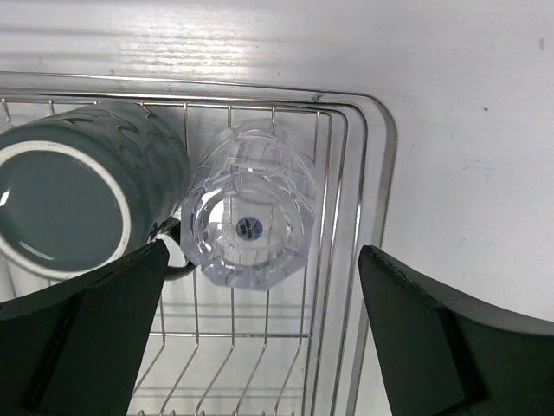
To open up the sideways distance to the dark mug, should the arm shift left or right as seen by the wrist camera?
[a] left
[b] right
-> b
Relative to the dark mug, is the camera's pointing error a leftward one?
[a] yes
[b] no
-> b
